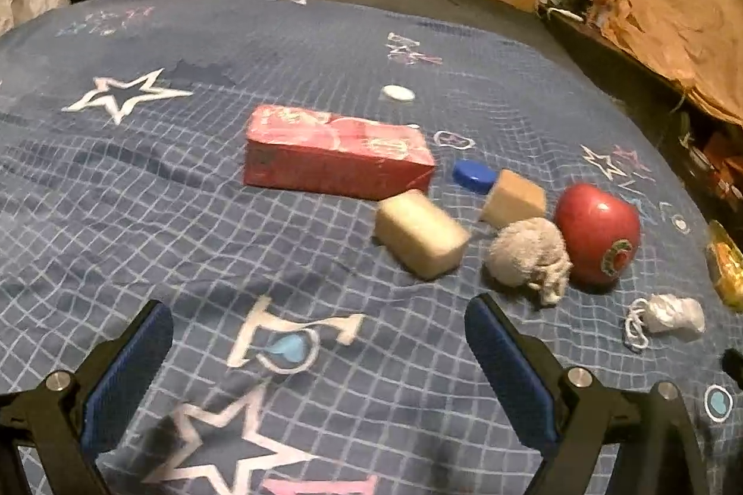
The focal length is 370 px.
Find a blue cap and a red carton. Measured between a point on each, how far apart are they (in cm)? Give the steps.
Blue cap: at (475, 175), depth ≈ 28.4 cm
Red carton: at (335, 153), depth ≈ 24.3 cm
Offset in the image plane ≈ 11.9 cm
Depth offset = 28.4 - 24.3 = 4.1 cm
Distance = √(offset in the image plane² + depth offset²) = √(11.9² + 4.1²) = 12.6 cm
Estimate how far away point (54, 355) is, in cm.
13.5
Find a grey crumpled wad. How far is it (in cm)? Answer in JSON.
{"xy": [531, 254], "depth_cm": 18.9}
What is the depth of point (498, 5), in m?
1.286
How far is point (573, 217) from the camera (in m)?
0.216
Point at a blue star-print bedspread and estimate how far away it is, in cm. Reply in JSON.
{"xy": [78, 192], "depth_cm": 22.7}
